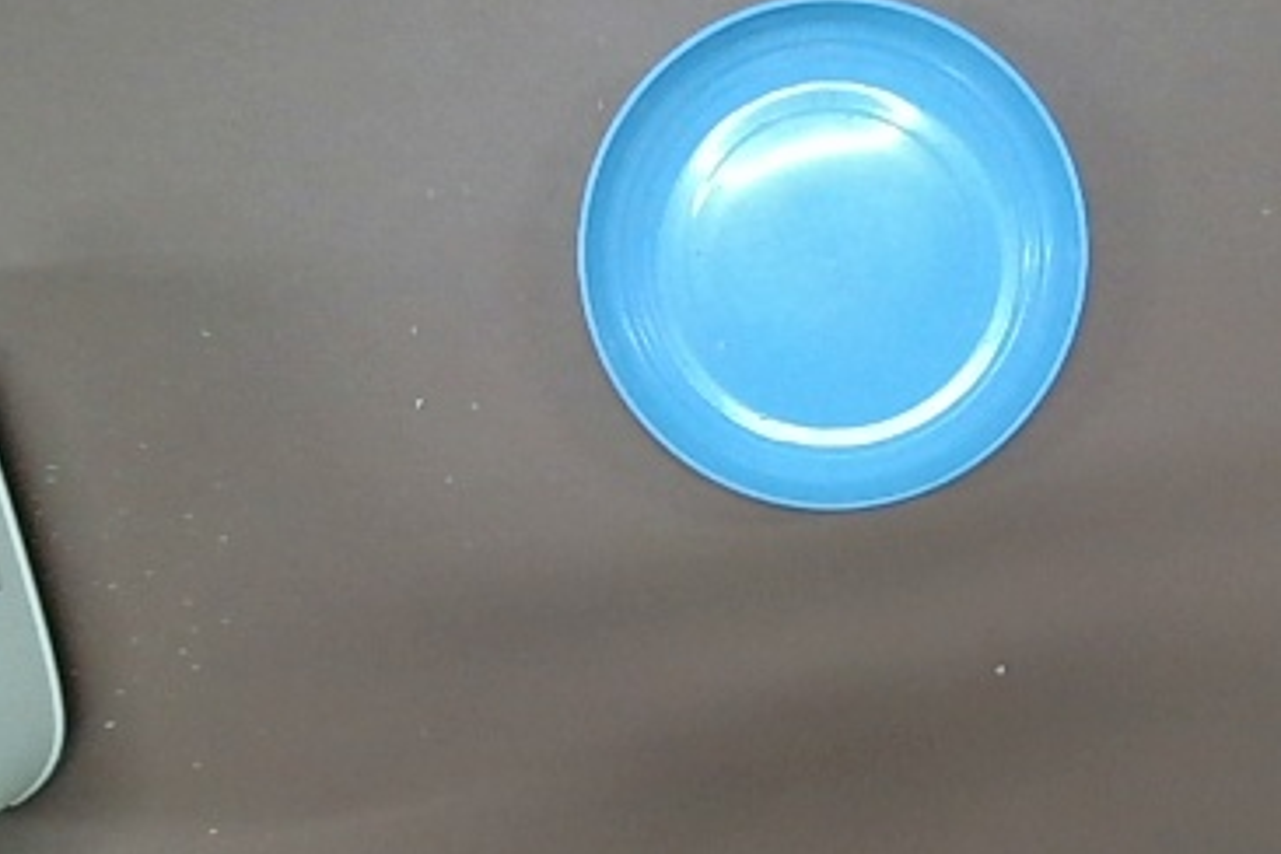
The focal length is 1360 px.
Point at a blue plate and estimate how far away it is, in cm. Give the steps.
Location: (831, 232)
Edge pixels: (582, 253), (1086, 253)
Apparent size = 1086 - 582 = 504 px
True size ≈ 19.7 cm
Distance = focal length · true size / apparent size = 1360 · 19.7 / 504 = 53.2 cm
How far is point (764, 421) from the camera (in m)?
0.553
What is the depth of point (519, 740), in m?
0.587
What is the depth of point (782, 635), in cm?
58.0
